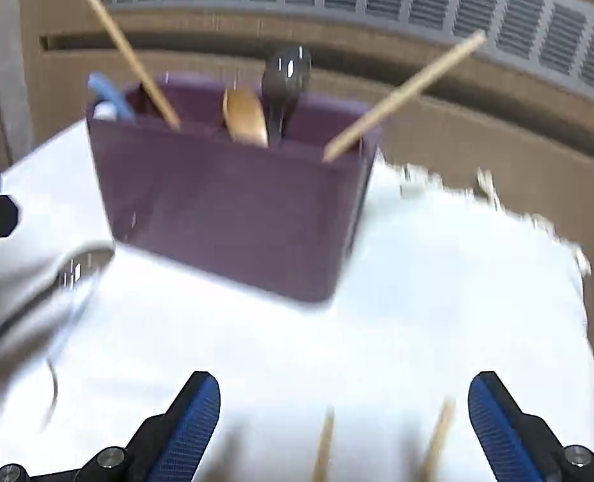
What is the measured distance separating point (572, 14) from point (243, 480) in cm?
38.9

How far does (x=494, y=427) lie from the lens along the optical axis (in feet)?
0.27

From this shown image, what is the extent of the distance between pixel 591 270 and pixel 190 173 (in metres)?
0.39

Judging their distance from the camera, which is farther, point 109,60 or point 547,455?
point 109,60

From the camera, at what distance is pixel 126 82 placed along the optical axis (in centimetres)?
44.1

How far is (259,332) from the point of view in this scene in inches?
9.09

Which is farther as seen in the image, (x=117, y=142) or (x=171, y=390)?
(x=117, y=142)

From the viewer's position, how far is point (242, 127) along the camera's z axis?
236mm

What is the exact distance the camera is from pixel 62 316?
0.740 ft

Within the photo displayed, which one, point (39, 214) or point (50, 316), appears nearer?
point (50, 316)

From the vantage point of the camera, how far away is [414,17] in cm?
28.2

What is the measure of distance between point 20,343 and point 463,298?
1.011 ft

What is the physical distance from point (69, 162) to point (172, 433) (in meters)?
0.39

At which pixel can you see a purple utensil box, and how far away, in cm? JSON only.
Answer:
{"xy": [232, 213], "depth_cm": 22.2}

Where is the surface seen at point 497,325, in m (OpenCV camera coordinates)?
(0.139, 0.057, 0.243)

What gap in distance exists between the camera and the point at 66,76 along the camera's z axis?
477 mm

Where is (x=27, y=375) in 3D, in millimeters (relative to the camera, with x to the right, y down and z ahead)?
(-167, 76, 189)

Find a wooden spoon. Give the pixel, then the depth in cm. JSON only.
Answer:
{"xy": [245, 117], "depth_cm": 23.8}

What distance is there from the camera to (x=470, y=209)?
1.098 feet
